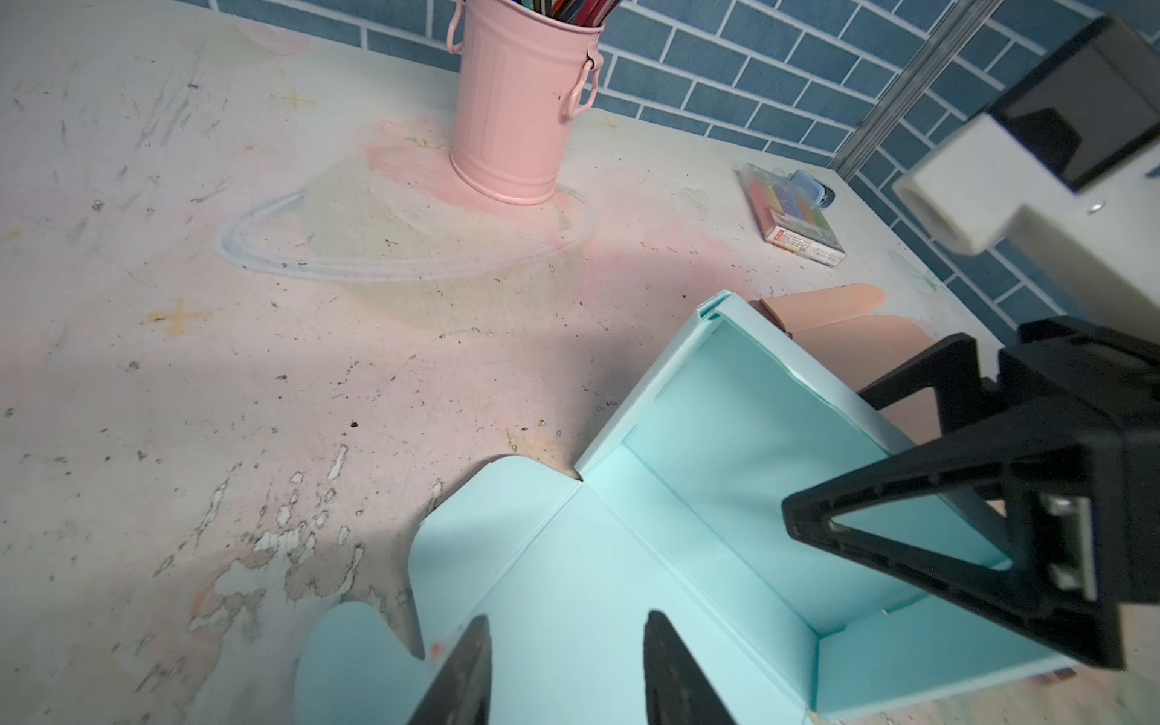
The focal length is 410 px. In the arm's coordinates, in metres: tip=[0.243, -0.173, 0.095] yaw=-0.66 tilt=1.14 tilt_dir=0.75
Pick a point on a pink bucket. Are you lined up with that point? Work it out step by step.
Pink bucket: at (533, 58)
Spot straight below the gripper: (482, 672)
Offset right in the picture ≈ -0.022 m (measured in the arm's xy plane; from this camera angle, the point appears right of the landing spot)
Offset up in the picture ≈ 0.308 m
Picture right, in the arm's axes = (cos(yaw), sin(yaw)) = (cos(-0.66), sin(-0.66)) = (0.790, -0.613)
Picture up, in the arm's axes = (-sin(yaw), cos(yaw)) = (0.613, 0.790)
Move = offset right × picture right + offset up × picture up = -0.022 × (0.790, -0.613) + 0.308 × (0.613, 0.790) = (0.171, 0.257) m
New position = tip + move = (0.243, -0.173) + (0.171, 0.257) = (0.414, 0.084) m
Length of the move = √(0.171² + 0.257²) = 0.309 m
Lined up (within 0.02 m)? 0.309 ≥ 0.02, so no
